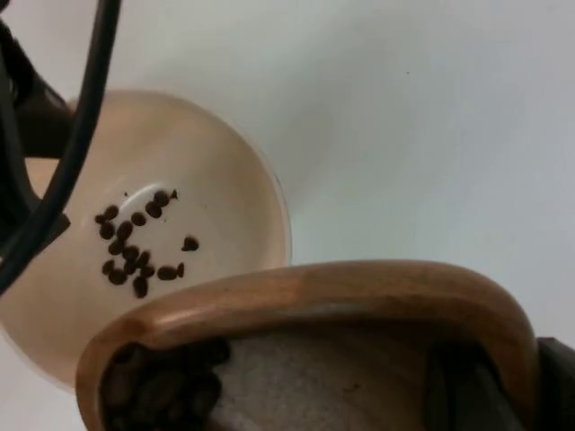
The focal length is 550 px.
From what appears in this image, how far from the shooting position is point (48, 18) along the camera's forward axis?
37.2 centimetres

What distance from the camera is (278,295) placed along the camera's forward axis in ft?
0.328

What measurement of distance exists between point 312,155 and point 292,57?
2.81 inches

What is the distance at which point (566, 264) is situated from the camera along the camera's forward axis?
0.411 m

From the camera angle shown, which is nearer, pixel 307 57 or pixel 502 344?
pixel 502 344

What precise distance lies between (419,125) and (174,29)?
0.186 m

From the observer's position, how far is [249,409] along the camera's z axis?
0.118 m

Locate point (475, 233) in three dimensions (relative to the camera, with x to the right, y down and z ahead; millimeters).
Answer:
(139, 1, 404)

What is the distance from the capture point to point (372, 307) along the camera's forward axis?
99 mm

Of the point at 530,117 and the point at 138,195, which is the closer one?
the point at 138,195

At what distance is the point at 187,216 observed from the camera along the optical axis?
1.097ft

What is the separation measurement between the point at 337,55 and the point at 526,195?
17.3cm

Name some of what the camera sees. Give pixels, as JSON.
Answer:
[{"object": "bowl", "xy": [234, 171]}]

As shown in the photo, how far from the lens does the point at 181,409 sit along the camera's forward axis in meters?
0.114

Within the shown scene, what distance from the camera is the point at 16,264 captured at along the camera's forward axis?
17.3cm

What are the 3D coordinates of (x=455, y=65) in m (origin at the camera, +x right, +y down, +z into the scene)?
(0.123, -0.122, 0.404)

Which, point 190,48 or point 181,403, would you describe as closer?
point 181,403

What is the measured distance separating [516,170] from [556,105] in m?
0.058
